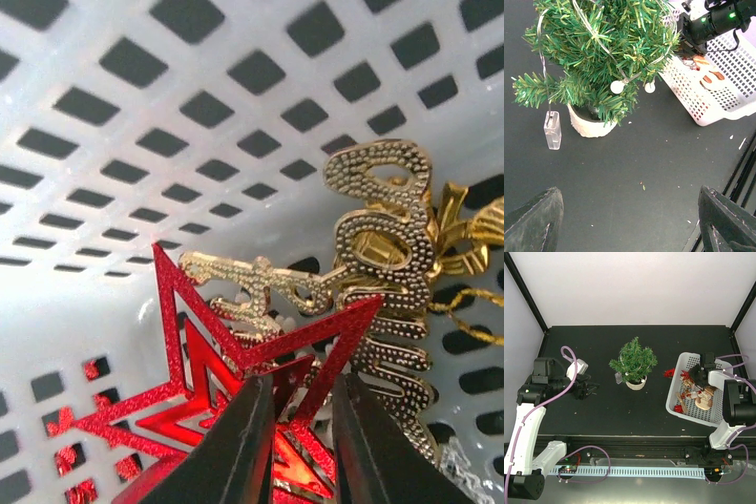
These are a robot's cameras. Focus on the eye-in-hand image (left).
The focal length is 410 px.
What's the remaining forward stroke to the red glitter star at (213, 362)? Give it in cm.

0.7 centimeters

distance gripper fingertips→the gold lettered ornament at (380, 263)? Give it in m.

0.036 meters

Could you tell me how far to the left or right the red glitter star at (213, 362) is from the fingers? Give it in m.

left by 0.022 meters

